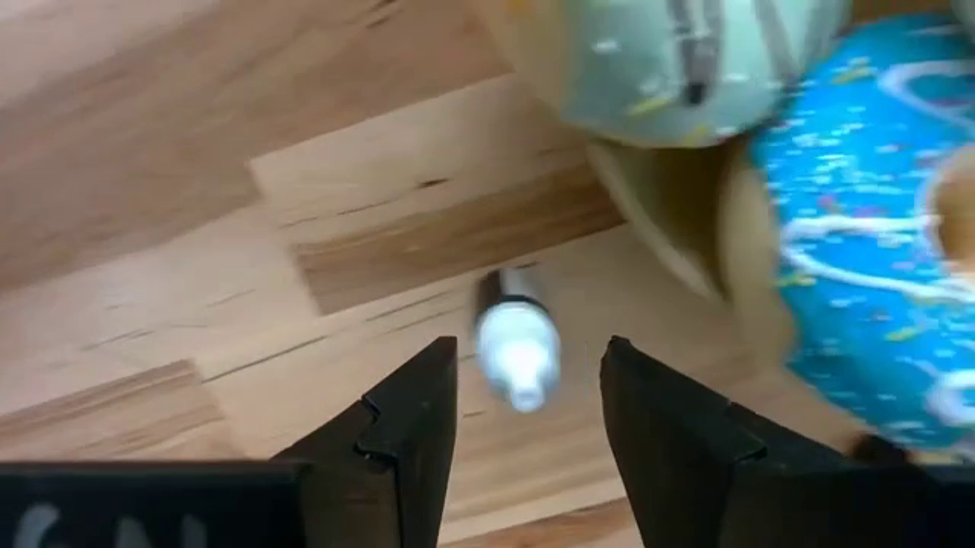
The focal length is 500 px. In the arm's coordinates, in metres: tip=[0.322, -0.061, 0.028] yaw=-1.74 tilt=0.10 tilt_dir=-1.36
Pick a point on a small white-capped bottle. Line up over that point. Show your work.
Small white-capped bottle: pixel (515, 338)
Spot straight below the gripper: (537, 363)
Offset right in the image ~ -0.005 m
Offset up in the image ~ 0.007 m
Image right, in the arm's axes = (cos(yaw), sin(yaw)) = (cos(-1.74), sin(-1.74)) = (-0.168, -0.986)
Image up, in the arm's axes = (-sin(yaw), cos(yaw)) = (0.986, -0.168)
Move = offset right * image right + offset up * image up = -0.005 * (-0.168, -0.986) + 0.007 * (0.986, -0.168) = (0.008, 0.004) m
Target = tip + move = (0.322, -0.061) + (0.008, 0.004) = (0.330, -0.057) m
Length of the move = sqrt(0.008**2 + 0.004**2) = 0.009 m
Lined up before moving (within 0.02 m)? 0.009 < 0.02, so yes
